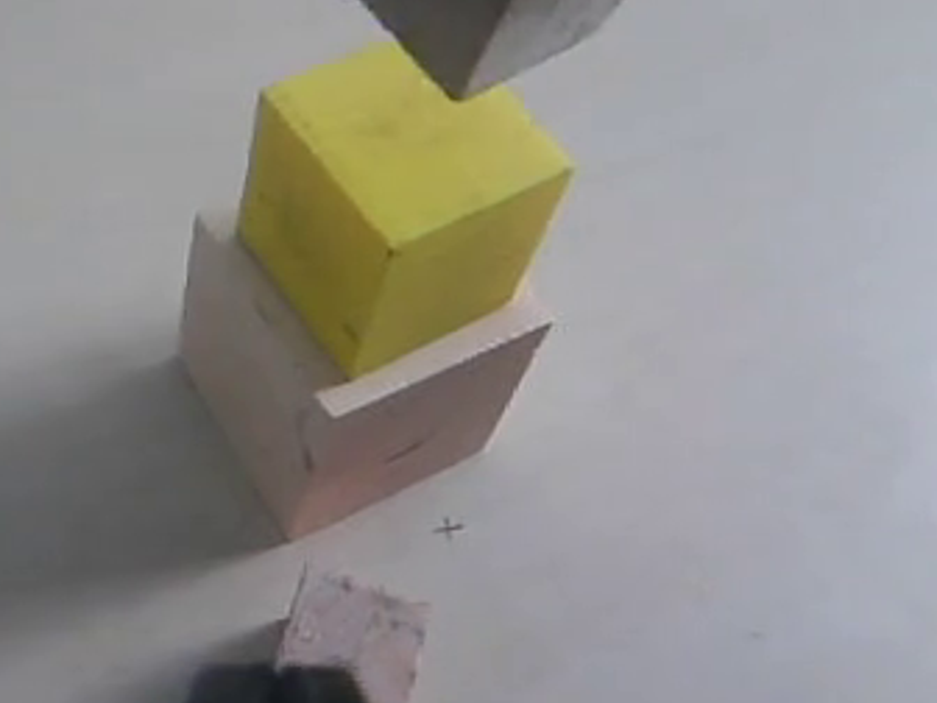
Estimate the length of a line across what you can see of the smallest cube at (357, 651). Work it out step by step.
Actual size ≈ 3.9 cm
Endpoints: (286, 625), (417, 674)
Size in the image = √((417 − 286)² + (674 − 625)²) = 140 px
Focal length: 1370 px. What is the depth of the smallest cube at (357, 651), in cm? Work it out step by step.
Depth = focal length × actual size / size in the image = 1370 × 3.9 / 140 = 38.2 cm
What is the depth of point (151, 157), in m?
0.52
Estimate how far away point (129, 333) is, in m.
0.48
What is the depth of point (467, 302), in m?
0.39
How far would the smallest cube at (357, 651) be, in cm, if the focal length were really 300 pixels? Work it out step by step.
Depth = focal length × actual size / size in the image = 300 × 3.9 / 140 = 8.4 cm
